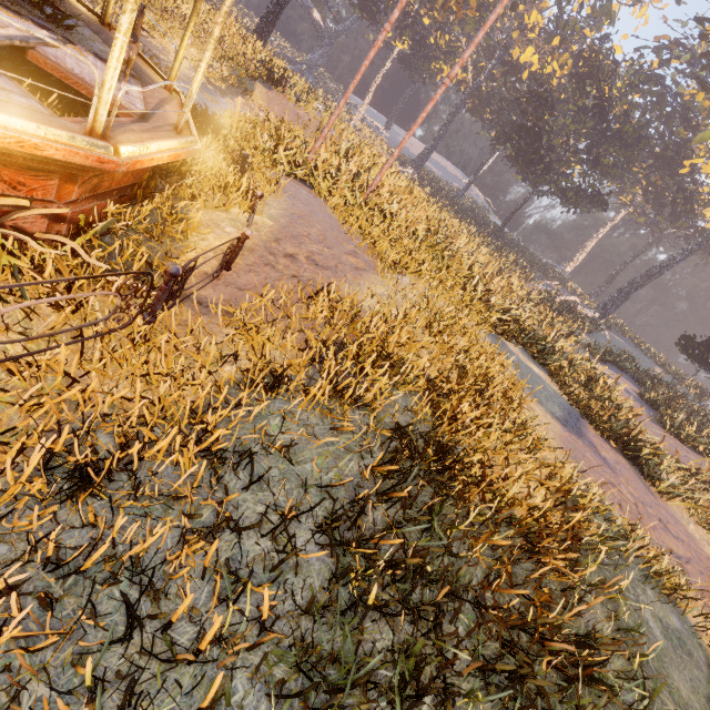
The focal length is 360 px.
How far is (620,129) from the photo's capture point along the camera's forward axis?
1211 inches

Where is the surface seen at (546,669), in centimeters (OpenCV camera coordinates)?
(149, 244, 276)

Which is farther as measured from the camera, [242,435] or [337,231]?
[337,231]

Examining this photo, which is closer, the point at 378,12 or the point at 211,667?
the point at 211,667

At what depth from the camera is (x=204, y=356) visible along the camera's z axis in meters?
4.29

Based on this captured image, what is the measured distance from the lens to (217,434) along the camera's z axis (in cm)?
310

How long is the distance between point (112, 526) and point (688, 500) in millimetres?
14151

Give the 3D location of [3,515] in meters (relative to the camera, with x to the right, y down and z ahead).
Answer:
(-2.37, 1.08, 2.40)

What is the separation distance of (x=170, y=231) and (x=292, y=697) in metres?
5.78

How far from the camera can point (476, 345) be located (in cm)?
650

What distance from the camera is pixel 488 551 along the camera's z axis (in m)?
3.65

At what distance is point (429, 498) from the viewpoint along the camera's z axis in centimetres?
349

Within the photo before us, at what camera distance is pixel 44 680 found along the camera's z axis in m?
2.00

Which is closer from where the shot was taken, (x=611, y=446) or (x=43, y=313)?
(x=43, y=313)

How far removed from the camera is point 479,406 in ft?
17.8

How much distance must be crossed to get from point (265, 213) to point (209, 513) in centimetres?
616

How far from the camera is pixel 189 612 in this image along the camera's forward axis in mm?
2398

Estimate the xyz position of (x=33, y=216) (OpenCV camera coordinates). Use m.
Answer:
(-3.49, -1.50, 3.86)

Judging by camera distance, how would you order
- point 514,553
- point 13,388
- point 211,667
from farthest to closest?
point 514,553, point 13,388, point 211,667

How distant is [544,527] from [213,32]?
279 inches

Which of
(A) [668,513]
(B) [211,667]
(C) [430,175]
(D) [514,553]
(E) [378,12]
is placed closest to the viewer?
(B) [211,667]

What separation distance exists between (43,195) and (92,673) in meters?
4.32

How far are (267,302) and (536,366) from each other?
8751mm
